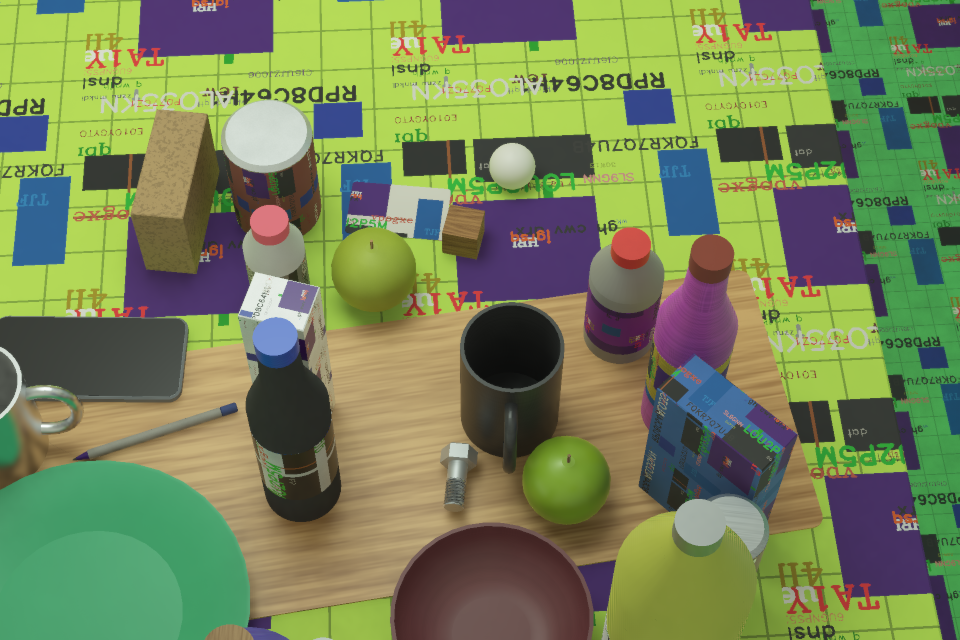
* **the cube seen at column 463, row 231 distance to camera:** 1.45 meters
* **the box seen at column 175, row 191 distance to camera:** 1.41 meters
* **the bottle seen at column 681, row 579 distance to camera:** 1.03 meters
